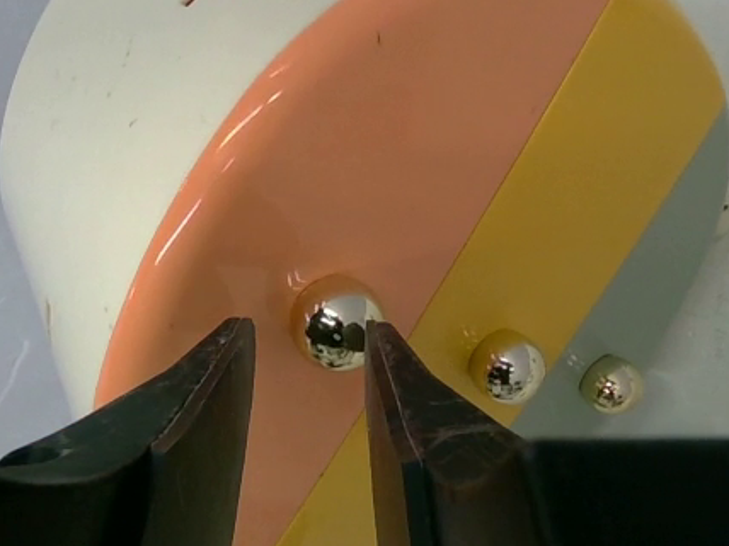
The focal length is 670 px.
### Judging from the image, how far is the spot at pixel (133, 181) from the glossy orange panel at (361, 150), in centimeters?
5.3 cm

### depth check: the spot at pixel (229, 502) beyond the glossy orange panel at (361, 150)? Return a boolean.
false

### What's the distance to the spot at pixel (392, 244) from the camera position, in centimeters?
16.6 cm

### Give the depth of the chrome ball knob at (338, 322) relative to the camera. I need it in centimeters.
15.7 cm

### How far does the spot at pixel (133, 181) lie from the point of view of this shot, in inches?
6.0 in

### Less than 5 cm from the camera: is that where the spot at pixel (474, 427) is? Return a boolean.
false

